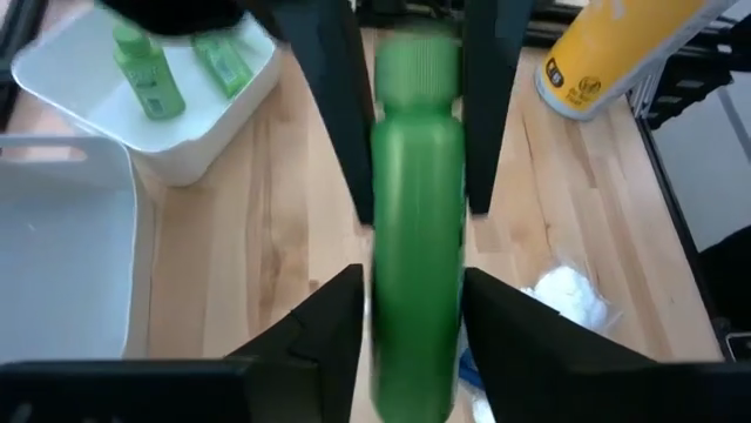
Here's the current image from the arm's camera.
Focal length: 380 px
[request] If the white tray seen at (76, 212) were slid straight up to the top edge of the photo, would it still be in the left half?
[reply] yes
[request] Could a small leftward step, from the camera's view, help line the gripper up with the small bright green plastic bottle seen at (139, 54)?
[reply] yes
